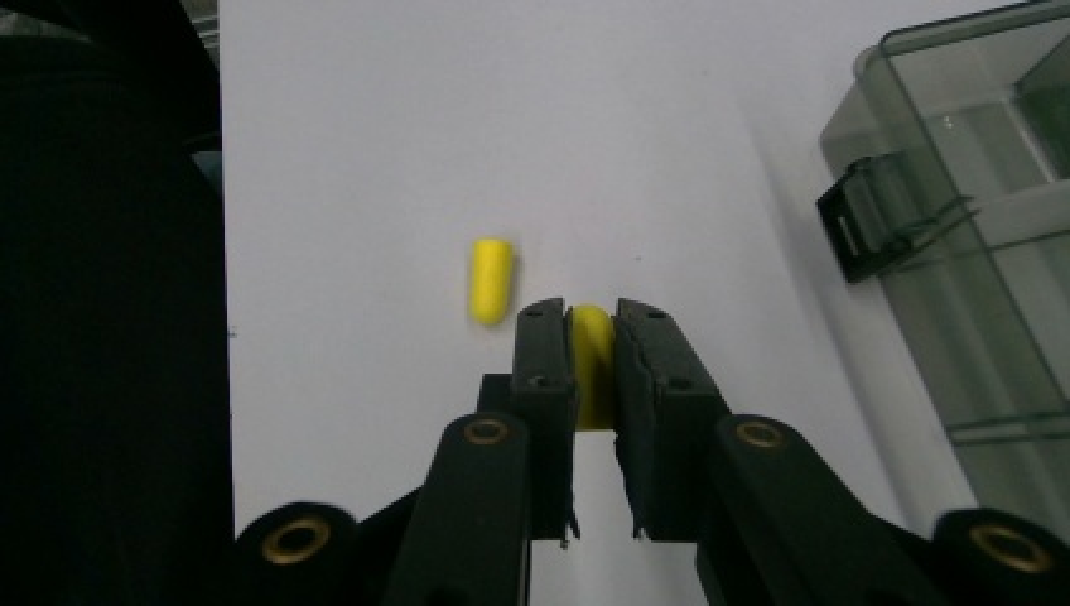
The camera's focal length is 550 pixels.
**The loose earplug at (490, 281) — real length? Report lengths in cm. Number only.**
2.5

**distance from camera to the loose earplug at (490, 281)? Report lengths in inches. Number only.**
6.3

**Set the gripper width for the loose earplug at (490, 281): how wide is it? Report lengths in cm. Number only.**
1.3

